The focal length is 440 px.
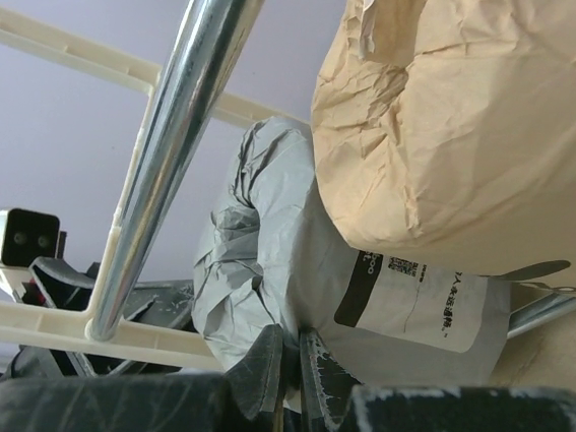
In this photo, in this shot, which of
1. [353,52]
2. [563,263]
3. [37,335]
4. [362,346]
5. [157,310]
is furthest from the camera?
[157,310]

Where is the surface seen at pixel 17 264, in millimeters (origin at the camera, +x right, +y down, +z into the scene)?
(-186, 34, 306)

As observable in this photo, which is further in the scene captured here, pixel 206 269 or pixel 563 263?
pixel 206 269

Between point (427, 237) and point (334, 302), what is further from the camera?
point (334, 302)

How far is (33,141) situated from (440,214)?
0.557 meters

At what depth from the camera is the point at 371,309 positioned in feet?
0.501

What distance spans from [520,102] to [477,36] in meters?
0.012

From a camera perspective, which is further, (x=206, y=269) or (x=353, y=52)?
(x=206, y=269)

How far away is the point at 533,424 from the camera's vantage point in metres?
0.030

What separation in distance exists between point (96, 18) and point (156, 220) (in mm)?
440

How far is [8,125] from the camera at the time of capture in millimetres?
506

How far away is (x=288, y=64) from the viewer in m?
0.522

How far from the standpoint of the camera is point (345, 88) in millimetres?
127

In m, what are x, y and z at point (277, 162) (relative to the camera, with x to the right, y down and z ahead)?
(-0.004, -0.020, 0.162)

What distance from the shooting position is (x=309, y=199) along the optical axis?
0.143 metres

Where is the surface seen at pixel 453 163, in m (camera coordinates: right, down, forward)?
(0.027, -0.009, 0.071)

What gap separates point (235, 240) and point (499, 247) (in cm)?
11.8

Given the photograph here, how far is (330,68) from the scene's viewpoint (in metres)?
0.140

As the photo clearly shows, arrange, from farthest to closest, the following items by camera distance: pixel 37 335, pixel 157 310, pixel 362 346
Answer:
1. pixel 157 310
2. pixel 37 335
3. pixel 362 346

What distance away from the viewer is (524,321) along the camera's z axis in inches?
7.37

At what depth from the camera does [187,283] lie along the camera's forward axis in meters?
0.265

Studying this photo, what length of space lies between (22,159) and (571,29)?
58.8cm

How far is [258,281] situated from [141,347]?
69 mm
